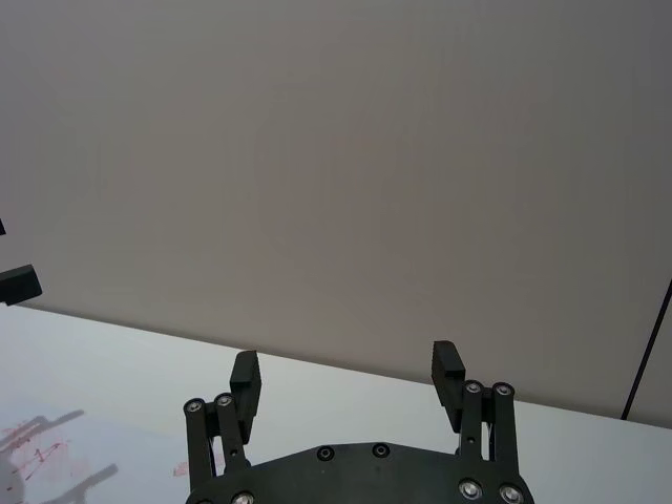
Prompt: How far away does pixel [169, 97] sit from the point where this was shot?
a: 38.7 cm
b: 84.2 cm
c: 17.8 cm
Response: a

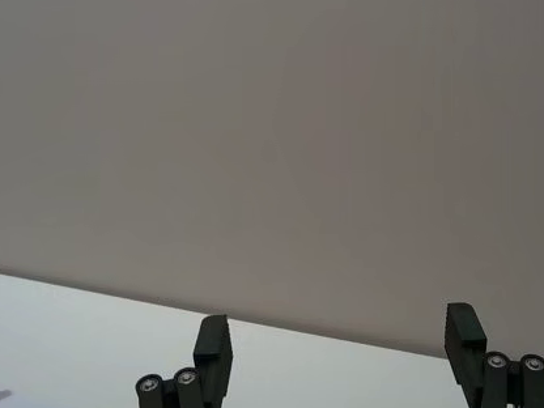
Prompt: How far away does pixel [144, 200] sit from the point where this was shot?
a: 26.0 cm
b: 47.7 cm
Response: b

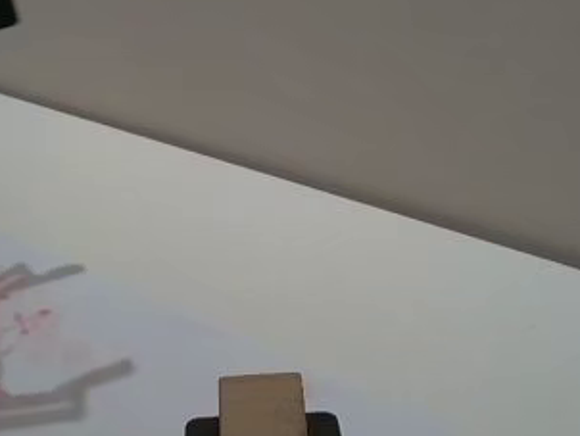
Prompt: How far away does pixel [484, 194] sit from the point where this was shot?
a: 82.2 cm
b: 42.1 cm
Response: b

